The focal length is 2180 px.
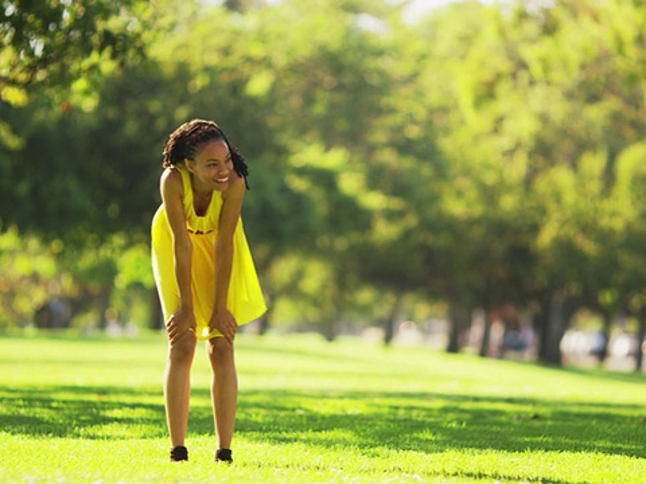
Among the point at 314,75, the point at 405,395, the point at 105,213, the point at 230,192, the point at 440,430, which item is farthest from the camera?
the point at 314,75

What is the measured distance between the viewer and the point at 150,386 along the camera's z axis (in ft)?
89.3

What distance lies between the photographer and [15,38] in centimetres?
2279

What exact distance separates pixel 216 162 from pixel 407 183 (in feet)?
201

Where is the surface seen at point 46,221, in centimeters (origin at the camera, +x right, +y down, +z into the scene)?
(-691, -52, 5444)

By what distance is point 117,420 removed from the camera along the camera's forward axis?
17779mm

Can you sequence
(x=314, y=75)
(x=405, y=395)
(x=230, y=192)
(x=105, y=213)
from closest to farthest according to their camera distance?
(x=230, y=192), (x=405, y=395), (x=105, y=213), (x=314, y=75)

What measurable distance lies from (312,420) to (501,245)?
6130cm

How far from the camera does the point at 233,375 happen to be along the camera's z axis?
12656mm

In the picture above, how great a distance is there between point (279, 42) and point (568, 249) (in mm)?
15521

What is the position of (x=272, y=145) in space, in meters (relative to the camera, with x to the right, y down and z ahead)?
(-1.42, -2.71, 61.22)

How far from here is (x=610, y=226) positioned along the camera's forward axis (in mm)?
70730

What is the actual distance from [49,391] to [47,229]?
3151 cm

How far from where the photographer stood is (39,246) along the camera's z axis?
215 feet

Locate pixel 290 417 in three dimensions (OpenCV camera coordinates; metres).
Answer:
(-0.29, 1.54, 19.10)

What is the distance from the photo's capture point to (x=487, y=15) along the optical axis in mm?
43670

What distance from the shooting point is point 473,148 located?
77.5 meters

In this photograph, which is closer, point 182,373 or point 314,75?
point 182,373

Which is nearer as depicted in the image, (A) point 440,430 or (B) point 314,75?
(A) point 440,430

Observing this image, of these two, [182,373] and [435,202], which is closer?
[182,373]

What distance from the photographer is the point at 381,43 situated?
232 ft

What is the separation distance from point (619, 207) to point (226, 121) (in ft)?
53.8

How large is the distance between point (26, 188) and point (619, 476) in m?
41.7
